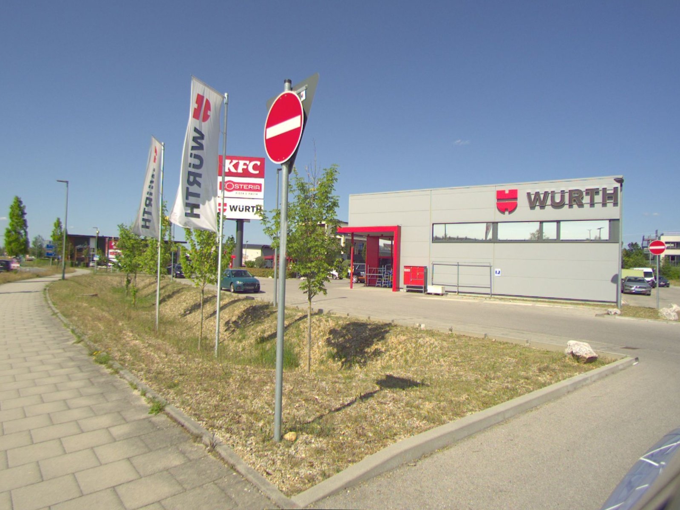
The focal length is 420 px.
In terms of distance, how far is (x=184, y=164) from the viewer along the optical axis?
1144cm

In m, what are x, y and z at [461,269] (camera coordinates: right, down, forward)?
(7.61, 0.89, 27.10)

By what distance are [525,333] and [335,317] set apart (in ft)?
19.5

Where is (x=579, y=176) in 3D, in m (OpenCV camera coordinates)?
(13.09, -4.17, 24.01)

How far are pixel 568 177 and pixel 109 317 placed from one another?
23824 mm

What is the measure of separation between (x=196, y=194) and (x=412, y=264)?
1923cm

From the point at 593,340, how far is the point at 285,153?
1139cm

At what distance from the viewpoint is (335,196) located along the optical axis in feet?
33.0

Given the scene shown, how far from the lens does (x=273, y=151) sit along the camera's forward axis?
385cm

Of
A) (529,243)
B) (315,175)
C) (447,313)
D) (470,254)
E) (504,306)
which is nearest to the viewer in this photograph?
(315,175)

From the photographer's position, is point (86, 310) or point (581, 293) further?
point (581, 293)

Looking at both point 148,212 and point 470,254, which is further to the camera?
point 470,254

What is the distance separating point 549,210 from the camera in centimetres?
2472

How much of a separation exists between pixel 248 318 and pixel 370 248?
62.3 feet

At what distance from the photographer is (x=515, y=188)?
25.5 meters

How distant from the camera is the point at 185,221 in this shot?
1178 cm

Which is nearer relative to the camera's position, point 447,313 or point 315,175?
point 315,175

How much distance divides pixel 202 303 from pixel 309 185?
14753 millimetres

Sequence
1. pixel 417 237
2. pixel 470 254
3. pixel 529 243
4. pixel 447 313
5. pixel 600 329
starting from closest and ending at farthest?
pixel 600 329 → pixel 447 313 → pixel 529 243 → pixel 470 254 → pixel 417 237

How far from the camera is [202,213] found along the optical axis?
39.4 ft

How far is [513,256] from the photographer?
84.0 ft

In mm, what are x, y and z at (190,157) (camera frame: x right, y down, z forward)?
(-4205, -2638, 11546)

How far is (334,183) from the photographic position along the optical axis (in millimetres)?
10661
